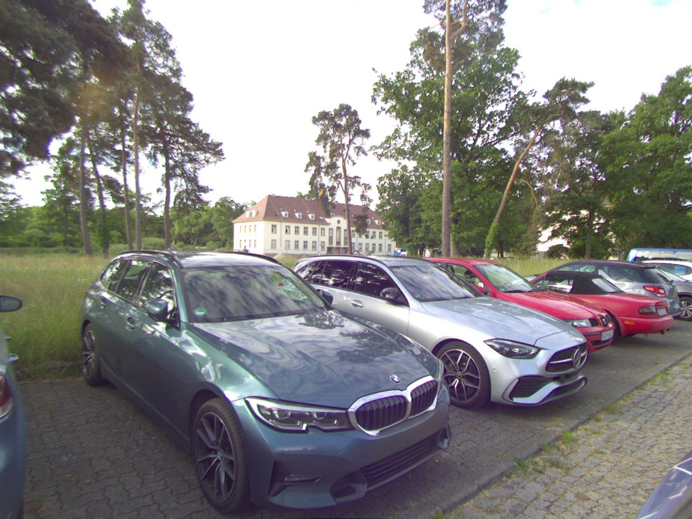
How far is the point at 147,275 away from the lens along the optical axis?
4057 mm

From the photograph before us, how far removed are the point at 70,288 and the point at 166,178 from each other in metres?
40.1

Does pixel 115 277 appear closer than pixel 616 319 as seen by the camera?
Yes

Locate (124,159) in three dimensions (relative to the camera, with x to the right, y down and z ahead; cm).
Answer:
(-2154, -933, 4149)

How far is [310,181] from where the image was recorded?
189ft

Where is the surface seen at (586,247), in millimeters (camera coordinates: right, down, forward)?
(34909, -1707, 62677)

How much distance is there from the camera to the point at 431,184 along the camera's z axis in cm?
5220

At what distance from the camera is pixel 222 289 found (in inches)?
187

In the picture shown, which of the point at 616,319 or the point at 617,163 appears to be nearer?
the point at 616,319

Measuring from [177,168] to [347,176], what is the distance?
22596 millimetres

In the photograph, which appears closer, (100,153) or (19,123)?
(19,123)

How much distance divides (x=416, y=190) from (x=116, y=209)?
4609cm

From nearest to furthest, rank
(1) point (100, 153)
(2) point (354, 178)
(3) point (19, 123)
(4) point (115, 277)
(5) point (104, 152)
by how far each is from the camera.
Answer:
(4) point (115, 277) → (3) point (19, 123) → (5) point (104, 152) → (1) point (100, 153) → (2) point (354, 178)

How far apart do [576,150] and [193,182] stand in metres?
45.7

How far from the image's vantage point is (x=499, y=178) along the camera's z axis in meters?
51.0

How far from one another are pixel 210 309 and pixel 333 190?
56729mm

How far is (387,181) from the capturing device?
79793 millimetres

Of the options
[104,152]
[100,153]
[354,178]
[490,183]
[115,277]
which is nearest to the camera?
[115,277]

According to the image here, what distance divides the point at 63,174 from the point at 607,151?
211 feet

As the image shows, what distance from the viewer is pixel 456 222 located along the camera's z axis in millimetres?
50550

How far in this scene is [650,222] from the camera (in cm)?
5087

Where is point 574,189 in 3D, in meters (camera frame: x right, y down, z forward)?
(29.46, -8.67, 55.53)

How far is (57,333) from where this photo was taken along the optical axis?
17.3ft
